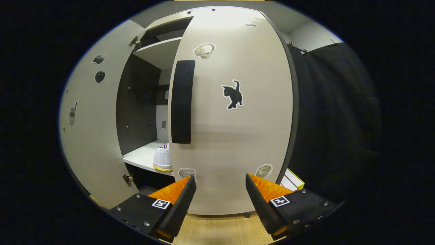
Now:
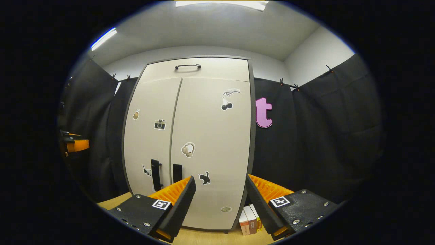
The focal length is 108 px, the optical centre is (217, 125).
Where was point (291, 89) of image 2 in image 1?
[302, 52]
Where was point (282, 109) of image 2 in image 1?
[296, 65]
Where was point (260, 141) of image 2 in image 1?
hidden
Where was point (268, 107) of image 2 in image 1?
hidden
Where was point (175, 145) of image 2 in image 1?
[184, 48]
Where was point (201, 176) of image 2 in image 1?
[226, 90]
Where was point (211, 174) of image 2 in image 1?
[245, 87]
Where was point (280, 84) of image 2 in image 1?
[290, 46]
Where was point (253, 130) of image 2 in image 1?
[285, 45]
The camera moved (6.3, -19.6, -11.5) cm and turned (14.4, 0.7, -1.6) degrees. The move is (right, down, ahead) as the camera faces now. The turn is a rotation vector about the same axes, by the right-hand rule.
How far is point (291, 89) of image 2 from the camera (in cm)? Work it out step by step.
Match in image 1: (302, 52)
Lens distortion: too large to triangulate
Depth by eye ≈ 82.7 cm
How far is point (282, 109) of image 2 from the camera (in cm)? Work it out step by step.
Match in image 1: (296, 65)
Lens distortion: too large to triangulate
Depth by eye ≈ 75.0 cm
